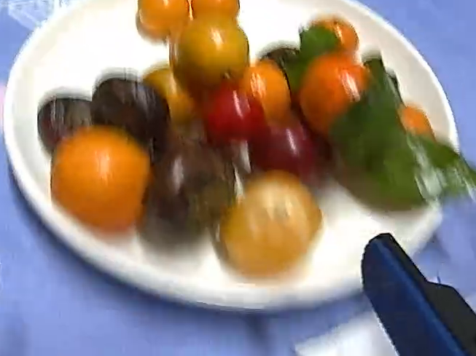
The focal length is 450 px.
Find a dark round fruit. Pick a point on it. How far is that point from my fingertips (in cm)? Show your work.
Where the fingertips would meet: pixel (178, 232), depth ≈ 13.1 cm
Dark round fruit: pixel (126, 104), depth ≈ 19.9 cm
Forward = object depth - fingertip depth = 19.9 - 13.1 = 6.8 cm
Right of the fingertips ≈ -2.3 cm
Down from the fingertips ≈ -4.0 cm
Total distance = √(forward² + right² + down²) = √(6.8² + (-2.3)² + (-4.0)²) = 8.2 cm
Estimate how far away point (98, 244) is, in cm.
17.2
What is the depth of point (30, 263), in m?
0.199
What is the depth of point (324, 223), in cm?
21.4
